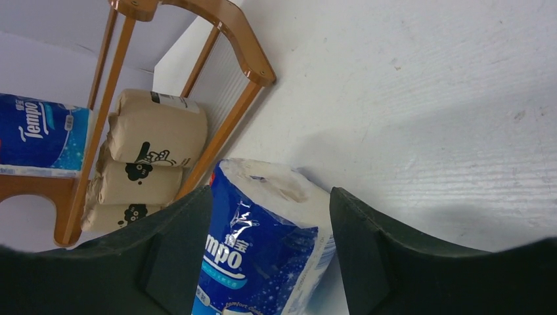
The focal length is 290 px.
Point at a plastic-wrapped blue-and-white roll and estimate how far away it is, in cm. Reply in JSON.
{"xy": [45, 129], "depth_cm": 36.8}
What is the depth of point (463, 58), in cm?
17.9
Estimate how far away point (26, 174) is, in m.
0.38
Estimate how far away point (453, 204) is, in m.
0.17
